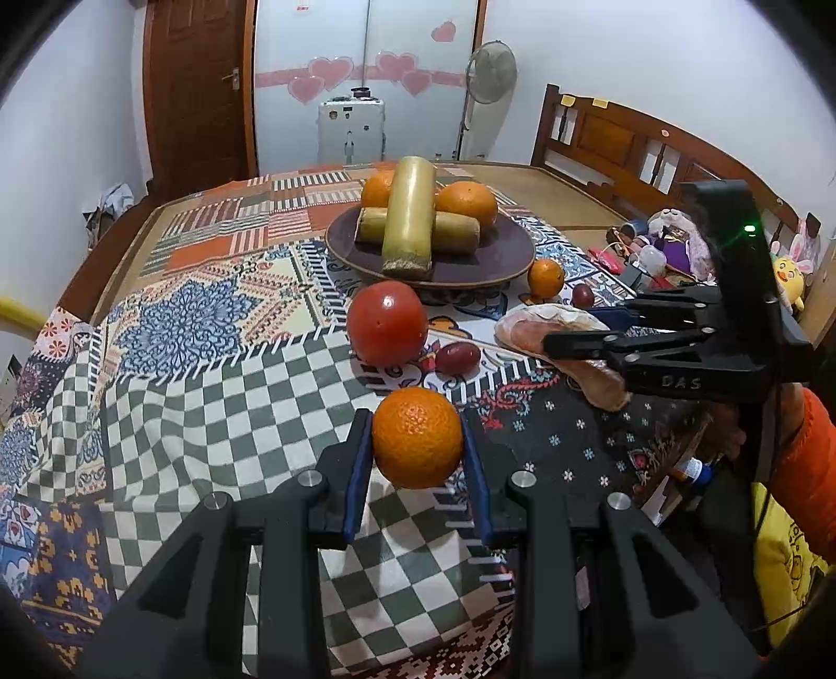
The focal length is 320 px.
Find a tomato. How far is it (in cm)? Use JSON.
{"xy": [387, 317], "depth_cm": 16.8}
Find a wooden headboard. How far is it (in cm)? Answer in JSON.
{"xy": [640, 156], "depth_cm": 97.3}
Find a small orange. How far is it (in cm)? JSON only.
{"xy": [416, 428], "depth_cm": 10.1}
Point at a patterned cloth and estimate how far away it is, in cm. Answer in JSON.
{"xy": [222, 375], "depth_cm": 18.1}
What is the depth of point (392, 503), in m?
0.135
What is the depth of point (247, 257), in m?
0.289
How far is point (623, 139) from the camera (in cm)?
100.9
